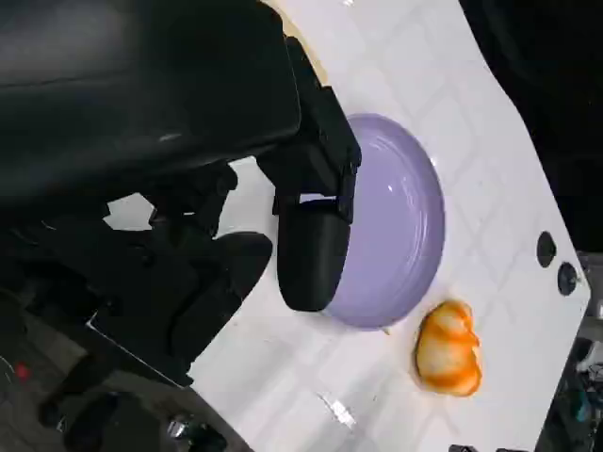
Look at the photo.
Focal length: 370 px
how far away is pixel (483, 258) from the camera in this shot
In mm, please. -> ~477 millimetres
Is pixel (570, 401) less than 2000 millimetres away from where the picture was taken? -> Yes
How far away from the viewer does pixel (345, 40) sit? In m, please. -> ~0.352 metres
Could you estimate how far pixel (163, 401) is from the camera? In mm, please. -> ~845 millimetres
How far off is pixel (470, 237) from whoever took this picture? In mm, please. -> ~462 millimetres
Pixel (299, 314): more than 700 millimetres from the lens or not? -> No
